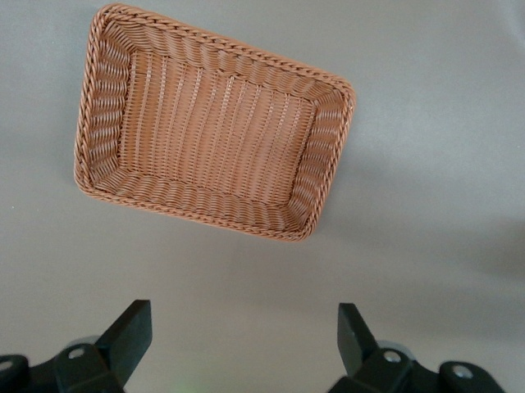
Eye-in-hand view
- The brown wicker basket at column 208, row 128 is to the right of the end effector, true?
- No.
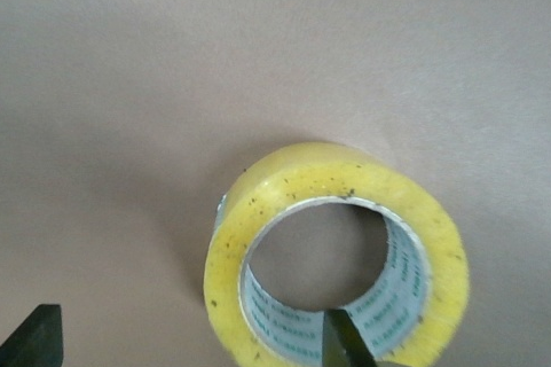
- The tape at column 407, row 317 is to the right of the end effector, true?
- Yes.
